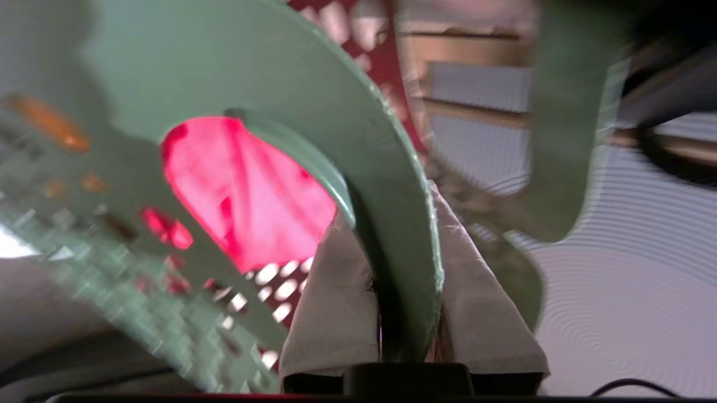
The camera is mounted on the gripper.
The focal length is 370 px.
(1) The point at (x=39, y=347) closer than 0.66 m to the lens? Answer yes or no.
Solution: yes
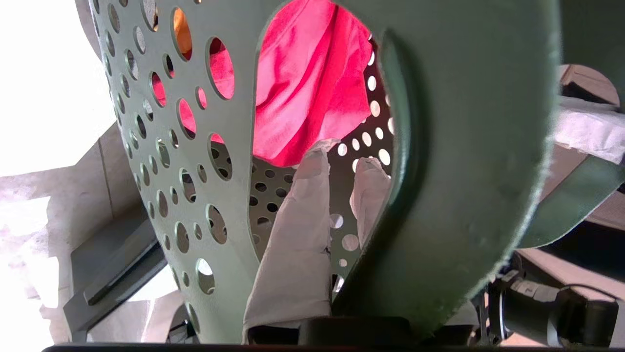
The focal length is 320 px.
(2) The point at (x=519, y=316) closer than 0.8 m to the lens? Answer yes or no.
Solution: yes
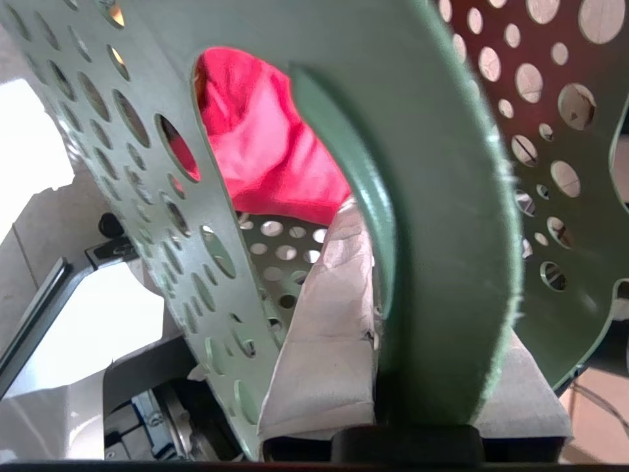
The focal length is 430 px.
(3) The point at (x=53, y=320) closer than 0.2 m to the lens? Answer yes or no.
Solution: no
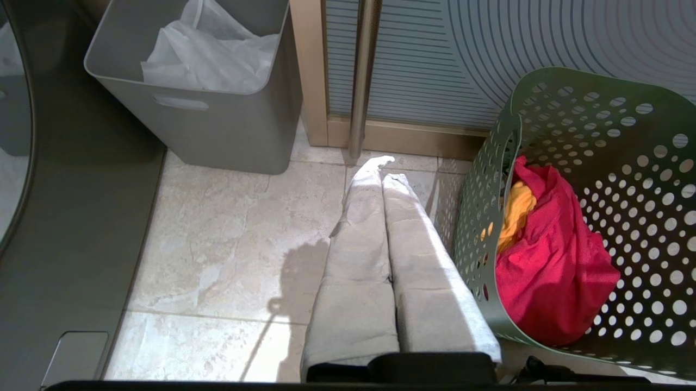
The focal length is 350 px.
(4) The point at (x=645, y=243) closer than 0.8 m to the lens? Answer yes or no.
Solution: yes
